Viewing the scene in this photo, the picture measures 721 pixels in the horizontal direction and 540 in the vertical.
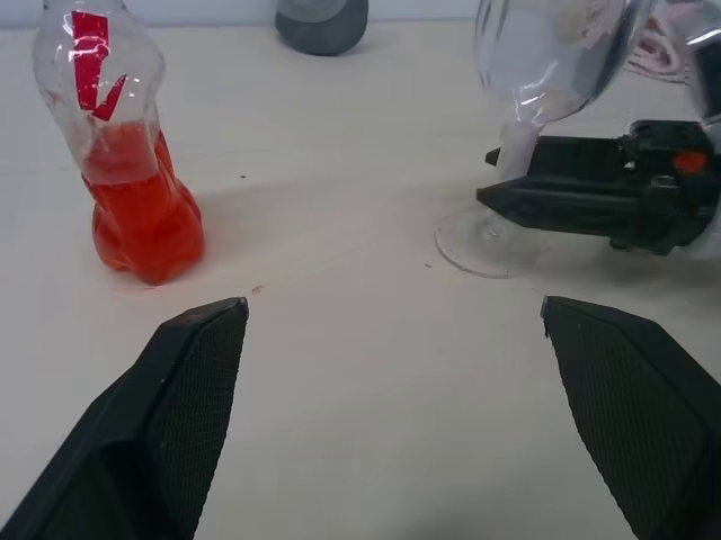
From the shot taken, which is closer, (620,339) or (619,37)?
(620,339)

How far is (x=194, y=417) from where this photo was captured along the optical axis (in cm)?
7.1

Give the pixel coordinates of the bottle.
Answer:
[125, 169]

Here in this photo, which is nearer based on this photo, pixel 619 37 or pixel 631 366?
pixel 631 366

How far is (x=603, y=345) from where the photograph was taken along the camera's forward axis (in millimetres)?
80

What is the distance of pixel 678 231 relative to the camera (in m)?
0.209

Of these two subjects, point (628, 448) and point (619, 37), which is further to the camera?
point (619, 37)

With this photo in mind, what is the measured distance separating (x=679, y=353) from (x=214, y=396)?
0.258 ft

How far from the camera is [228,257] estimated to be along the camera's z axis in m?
0.273

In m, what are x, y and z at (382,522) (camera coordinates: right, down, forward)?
(0.007, 0.091, 0.161)

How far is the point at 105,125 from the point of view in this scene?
0.179 metres

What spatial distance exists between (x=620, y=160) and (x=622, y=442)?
20.0 centimetres

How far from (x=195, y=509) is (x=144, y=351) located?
0.088ft

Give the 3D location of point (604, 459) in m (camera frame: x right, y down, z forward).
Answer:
(0.044, 0.034, 0.079)

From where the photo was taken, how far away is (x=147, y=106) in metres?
0.187

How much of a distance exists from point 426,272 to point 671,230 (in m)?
0.127

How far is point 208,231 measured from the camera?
288mm

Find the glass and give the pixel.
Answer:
[530, 123]

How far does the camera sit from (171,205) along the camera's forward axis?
0.221 m
